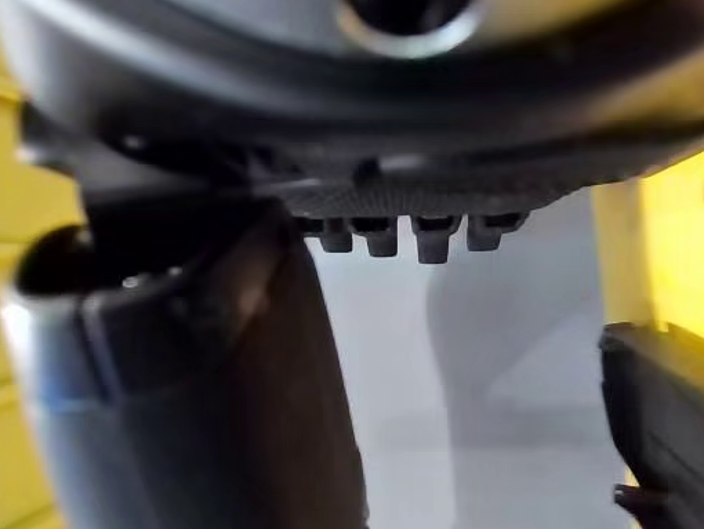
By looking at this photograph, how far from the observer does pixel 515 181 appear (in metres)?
0.072

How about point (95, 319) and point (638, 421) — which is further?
point (638, 421)

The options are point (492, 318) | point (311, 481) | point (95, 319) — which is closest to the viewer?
point (95, 319)

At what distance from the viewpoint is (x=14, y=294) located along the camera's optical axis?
0.042 metres

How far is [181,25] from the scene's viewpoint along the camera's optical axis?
54mm

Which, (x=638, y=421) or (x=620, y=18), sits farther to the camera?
(x=638, y=421)

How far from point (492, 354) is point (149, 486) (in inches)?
4.43

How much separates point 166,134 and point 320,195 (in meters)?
0.024

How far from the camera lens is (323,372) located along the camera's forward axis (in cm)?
6.7

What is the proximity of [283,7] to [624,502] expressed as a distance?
0.369ft

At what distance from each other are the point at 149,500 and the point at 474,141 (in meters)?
0.078

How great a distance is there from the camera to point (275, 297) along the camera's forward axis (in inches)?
2.22

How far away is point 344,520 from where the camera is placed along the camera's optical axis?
71 mm

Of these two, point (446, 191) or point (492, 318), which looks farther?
point (492, 318)

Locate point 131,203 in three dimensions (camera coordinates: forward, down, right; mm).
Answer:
(62, -9, -32)

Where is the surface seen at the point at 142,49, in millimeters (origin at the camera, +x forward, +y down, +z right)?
(52, -26, -25)

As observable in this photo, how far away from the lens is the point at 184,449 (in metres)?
0.061

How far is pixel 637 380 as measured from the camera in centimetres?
8.0

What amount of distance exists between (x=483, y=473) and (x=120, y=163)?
0.480 ft

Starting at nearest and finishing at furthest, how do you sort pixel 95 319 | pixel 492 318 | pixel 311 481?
pixel 95 319 → pixel 311 481 → pixel 492 318

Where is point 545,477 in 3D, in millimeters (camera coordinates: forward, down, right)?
(136, 72, 65)

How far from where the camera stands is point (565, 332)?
13.2cm
